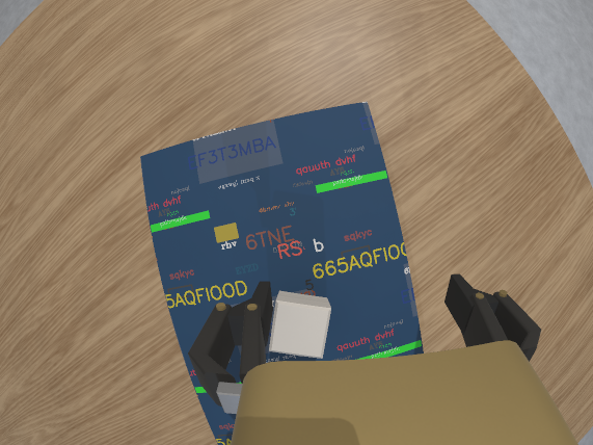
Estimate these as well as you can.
Please tell me the depth of the spot at pixel 400,109 as seen from the camera.
Answer: 9.0 inches
Please tell me the depth of the cube located at 300,324 as seen from the camera.
Answer: 6.2 inches
Please tell me the depth of the spot at pixel 388,67 as seen from the camera.
Answer: 9.1 inches
Please tell me the depth of the book located at 286,232 as seen from the camera.
Answer: 7.5 inches
Please tell me the depth of the spot at pixel 455,26 as seen from the camera.
Answer: 9.1 inches
